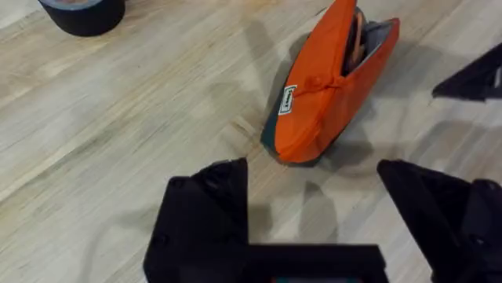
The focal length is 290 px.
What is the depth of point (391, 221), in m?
0.360
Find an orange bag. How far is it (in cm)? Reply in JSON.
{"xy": [329, 86], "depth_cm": 28.7}
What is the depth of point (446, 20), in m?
0.466
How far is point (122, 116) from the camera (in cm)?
34.6
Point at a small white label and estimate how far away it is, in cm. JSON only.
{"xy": [289, 100], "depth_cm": 33.3}
